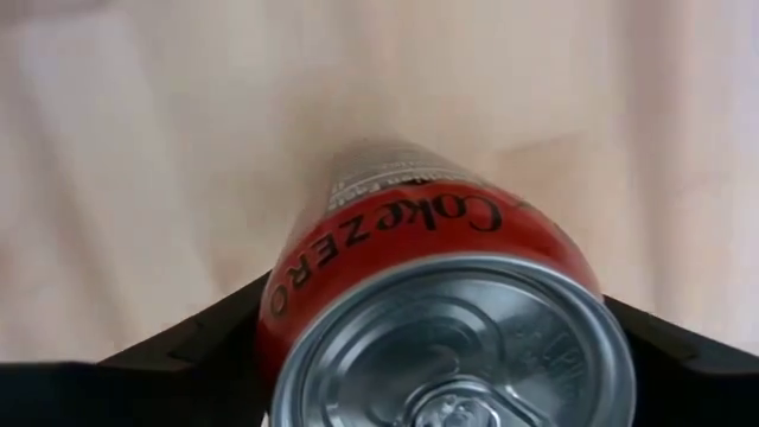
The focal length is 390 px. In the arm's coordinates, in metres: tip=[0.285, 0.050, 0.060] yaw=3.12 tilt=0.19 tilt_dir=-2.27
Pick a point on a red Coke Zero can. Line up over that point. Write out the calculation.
Red Coke Zero can: pixel (439, 310)
Spot straight below the gripper: (415, 280)
Gap right in the image ≈ -0.005 m (as if seen from straight overhead; perspective puts the point's pixel right of the landing spot)
Gap up in the image ≈ 0.012 m (as if seen from straight overhead; perspective puts the point's pixel below the landing spot)
Image right, in the arm's axes = (cos(yaw), sin(yaw)) = (cos(3.12), sin(3.12)) = (-1.000, 0.022)
Image up, in the arm's axes = (-sin(yaw), cos(yaw)) = (-0.022, -1.000)
Move = gap right × image right + gap up × image up = -0.005 × (-1.000, 0.022) + 0.012 × (-0.022, -1.000) = (0.005, -0.012) m
Goal = tip + move = (0.285, 0.050) + (0.005, -0.012) = (0.290, 0.038) m
Length of the move = √(0.005² + (-0.012)²) = 0.013 m
Lined up before moving (within 0.02 m)? 0.013 < 0.02, so yes
